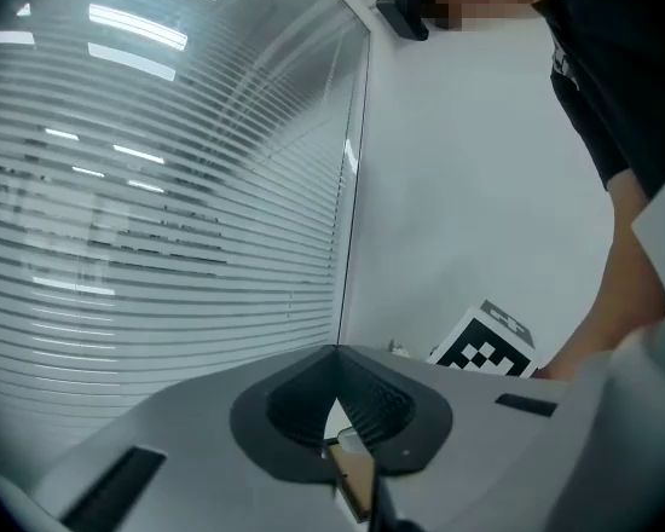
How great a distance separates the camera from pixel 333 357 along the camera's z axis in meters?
0.100

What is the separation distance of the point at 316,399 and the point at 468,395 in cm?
7.0

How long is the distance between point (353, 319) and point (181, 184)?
0.591m

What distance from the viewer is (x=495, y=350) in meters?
0.093

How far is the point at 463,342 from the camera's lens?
0.108 m

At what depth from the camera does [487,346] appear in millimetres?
96

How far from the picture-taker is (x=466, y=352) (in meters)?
0.103

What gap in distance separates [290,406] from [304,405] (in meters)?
0.011

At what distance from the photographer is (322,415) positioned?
0.288 feet

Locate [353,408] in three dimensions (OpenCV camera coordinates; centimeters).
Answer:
(1.0, 7.7, 8.5)

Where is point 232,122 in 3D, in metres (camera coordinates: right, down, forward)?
(-0.195, -0.269, 0.268)

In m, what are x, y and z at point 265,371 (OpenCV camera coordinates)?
(-0.030, 0.046, 0.072)

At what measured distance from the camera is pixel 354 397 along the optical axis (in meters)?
0.084

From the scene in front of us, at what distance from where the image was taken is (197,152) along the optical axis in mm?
233

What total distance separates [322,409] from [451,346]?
9.7 centimetres

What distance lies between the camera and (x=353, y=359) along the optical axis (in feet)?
0.293

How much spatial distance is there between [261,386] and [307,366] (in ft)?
0.081
